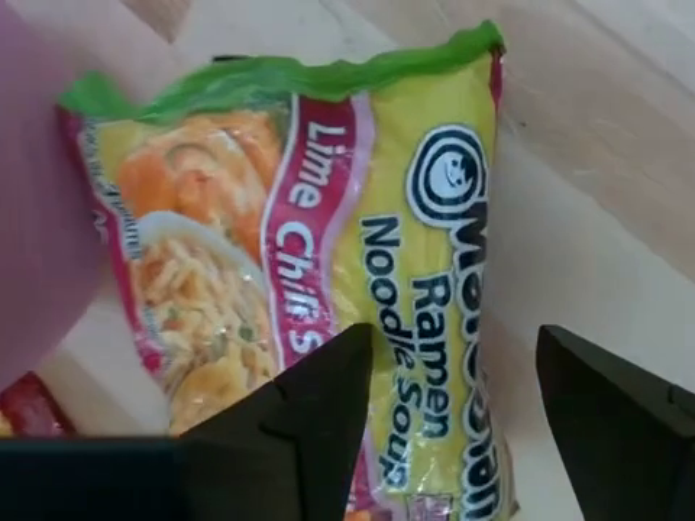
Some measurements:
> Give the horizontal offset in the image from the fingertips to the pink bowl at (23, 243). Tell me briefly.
Roughly 10.5 cm left.
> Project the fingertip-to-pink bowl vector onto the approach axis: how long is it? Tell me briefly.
1.2 cm or so.
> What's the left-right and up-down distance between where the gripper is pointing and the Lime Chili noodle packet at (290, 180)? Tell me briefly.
Roughly 3.7 cm left and 3.6 cm up.
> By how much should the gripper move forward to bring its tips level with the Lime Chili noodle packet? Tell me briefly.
0.7 cm ahead.
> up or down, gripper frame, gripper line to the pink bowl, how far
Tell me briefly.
Looks like 2.0 cm up.
